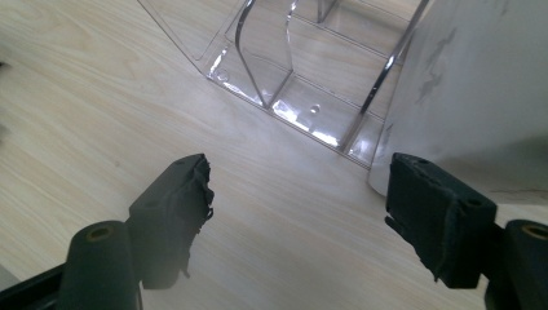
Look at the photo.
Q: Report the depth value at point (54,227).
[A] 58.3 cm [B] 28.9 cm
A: B
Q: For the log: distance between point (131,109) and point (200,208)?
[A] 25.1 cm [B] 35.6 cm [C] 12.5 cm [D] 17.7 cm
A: A
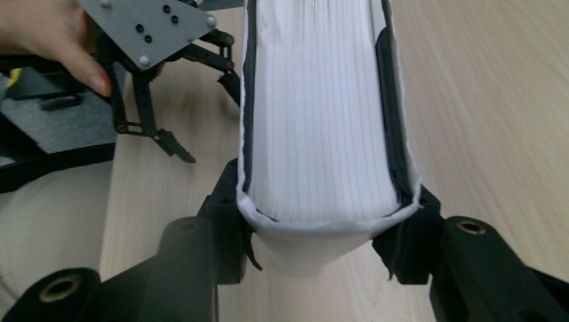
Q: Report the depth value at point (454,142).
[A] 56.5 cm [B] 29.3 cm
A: B
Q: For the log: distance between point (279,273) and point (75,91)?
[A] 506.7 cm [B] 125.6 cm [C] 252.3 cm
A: B
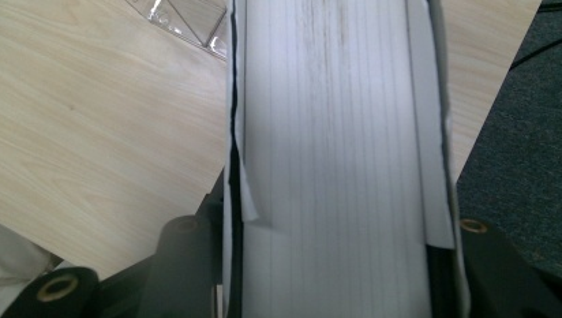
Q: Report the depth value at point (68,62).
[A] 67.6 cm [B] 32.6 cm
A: B
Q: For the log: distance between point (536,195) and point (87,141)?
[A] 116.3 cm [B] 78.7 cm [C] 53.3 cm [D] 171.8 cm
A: A
